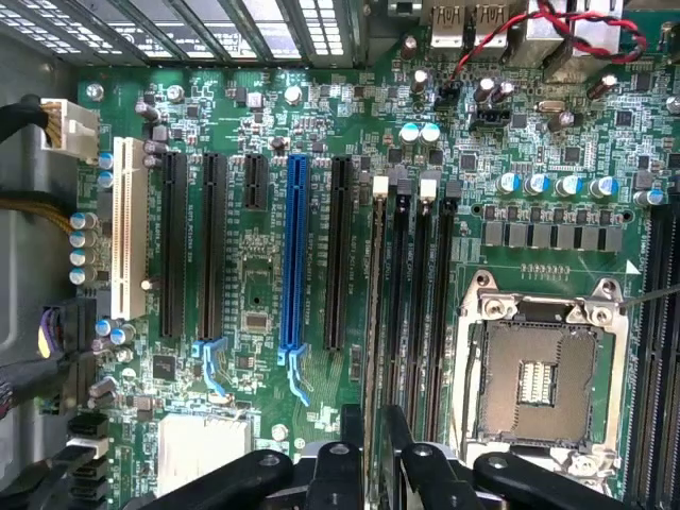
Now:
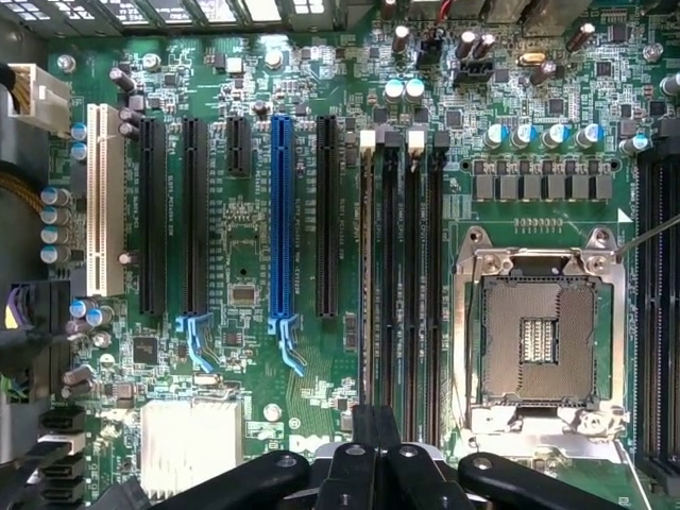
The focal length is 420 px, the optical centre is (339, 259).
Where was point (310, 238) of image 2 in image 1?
[321, 272]
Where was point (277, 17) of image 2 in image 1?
[298, 55]
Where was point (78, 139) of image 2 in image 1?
[104, 168]
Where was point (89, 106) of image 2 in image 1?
[116, 139]
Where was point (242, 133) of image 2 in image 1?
[260, 170]
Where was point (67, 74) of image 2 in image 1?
[95, 102]
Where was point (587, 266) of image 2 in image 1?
[590, 316]
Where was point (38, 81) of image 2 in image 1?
[69, 115]
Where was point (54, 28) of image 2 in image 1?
[84, 58]
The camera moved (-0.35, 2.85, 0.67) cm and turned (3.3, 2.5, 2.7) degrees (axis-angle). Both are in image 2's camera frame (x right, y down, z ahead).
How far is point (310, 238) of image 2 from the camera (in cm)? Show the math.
In image 1: (321, 272)
Lens distortion: small
With the camera's turn undone = (321, 272) rotated by (-3.3, -2.5, -2.7) degrees = (304, 298)
Disparity in y = 298 − 238 = 60 px
Pixels from centre = 298 − 259 = 39 px
Depth = (focal length × move down − pixels from centre × move ahead) / disparity = (420 × 2.85 − 39 × 0.67) / 60 = (1197 − 26.13) / 60 = 1170.87 / 60 = 19.5 cm
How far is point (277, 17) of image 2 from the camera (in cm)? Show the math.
In image 1: (298, 55)
Lens distortion: small
With the camera's turn undone = (298, 55) rotated by (-3.3, -2.5, -2.7) degrees = (272, 86)
Disparity in y = 86 − 17 = 69 px
Pixels from centre = 86 − 259 = -173 px
Depth = (focal length × move down − pixels from centre × move ahead) / disparity = (420 × 2.85 − (-173) × 0.67) / 69 = (1197 − (-115.91)) / 69 = 1312.91 / 69 = 19.0 cm
